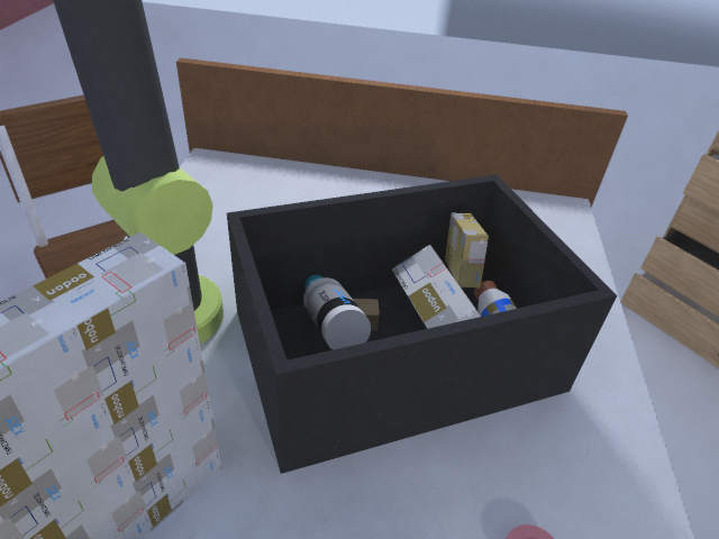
depth of the box at pixel <466, 249>
Options: 0.494m | 0.979m | 0.696m
Answer:
0.696m
At what distance from the camera does the bottle at pixel <335, 312> appear?
Options: 0.424m | 0.639m
Answer:
0.639m
ok so the spot at <120, 517> and the spot at <326, 241>, which one is further away from the camera in this shot
Options: the spot at <120, 517> | the spot at <326, 241>
Answer:
the spot at <326, 241>
Which is the far one, the spot at <501, 375> or the spot at <633, 293>?
Options: the spot at <633, 293> | the spot at <501, 375>
Answer:
the spot at <633, 293>
